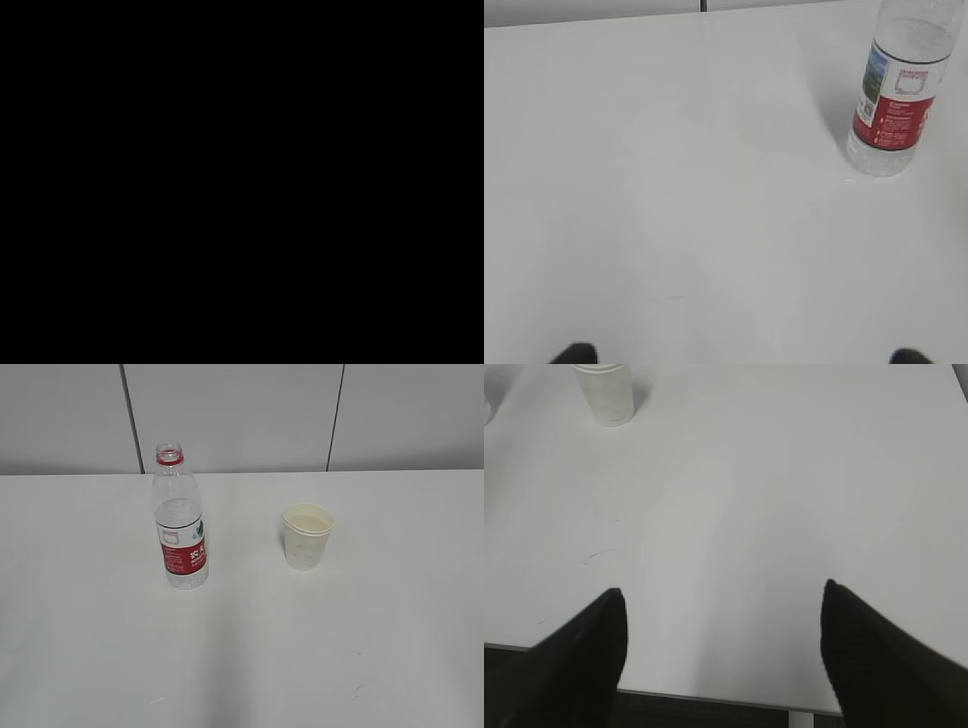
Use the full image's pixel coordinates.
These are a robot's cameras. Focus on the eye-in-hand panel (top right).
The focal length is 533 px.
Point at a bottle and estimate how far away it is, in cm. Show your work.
Location: (901, 90)
Edge pixels: (865, 66), (939, 86)
Apparent size = √((939 - 865)² + (86 - 66)²) = 77 px
Real size ≈ 6.2 cm
Distance = focal length × real size / apparent size = 533 × 6.2 / 77 = 42.9 cm
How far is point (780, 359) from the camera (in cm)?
36.9
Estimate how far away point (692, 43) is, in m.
0.657
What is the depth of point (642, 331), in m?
0.383
